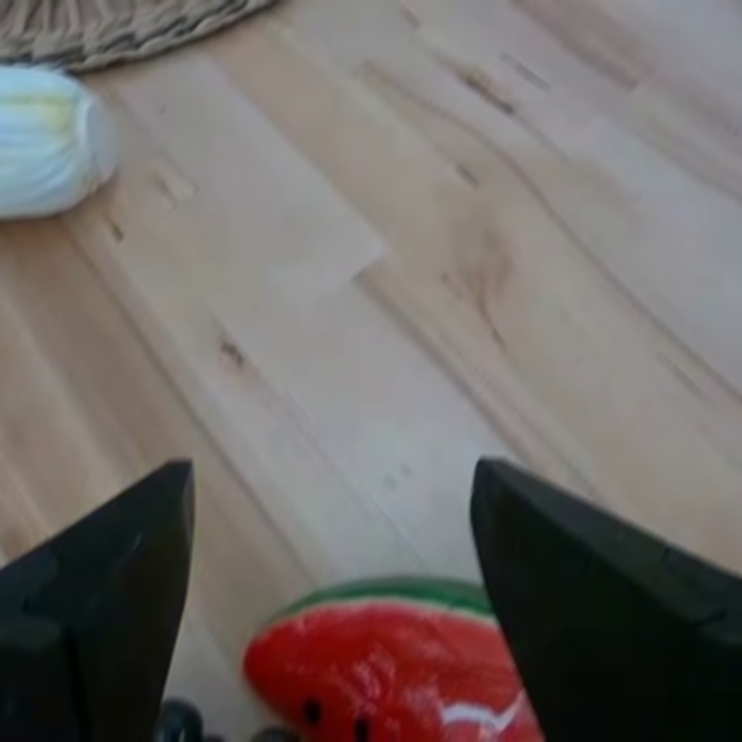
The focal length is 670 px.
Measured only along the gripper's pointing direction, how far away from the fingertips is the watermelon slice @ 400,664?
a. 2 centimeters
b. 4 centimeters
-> b
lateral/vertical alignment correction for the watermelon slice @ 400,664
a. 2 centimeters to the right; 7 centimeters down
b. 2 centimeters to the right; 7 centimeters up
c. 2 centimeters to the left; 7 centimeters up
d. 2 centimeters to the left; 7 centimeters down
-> a
